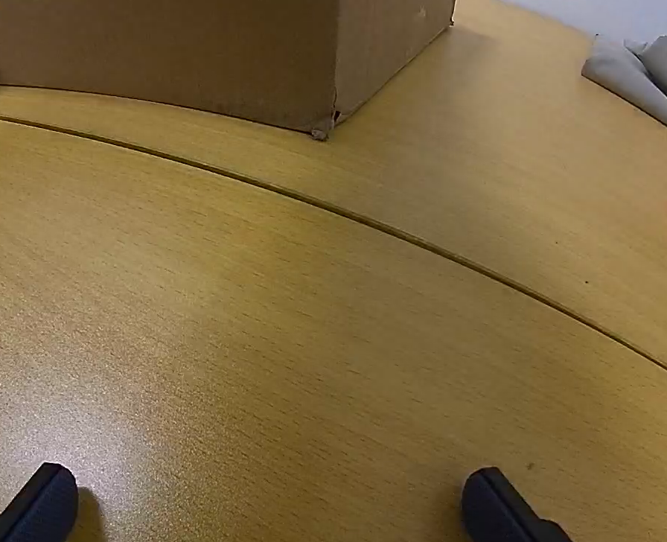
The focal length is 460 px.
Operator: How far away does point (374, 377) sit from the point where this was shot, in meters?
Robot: The camera is separated from point (374, 377) by 0.132 meters.
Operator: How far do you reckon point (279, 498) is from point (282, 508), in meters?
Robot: Point (279, 498) and point (282, 508) sit about 0.003 meters from each other.
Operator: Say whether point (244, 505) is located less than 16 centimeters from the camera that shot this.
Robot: yep
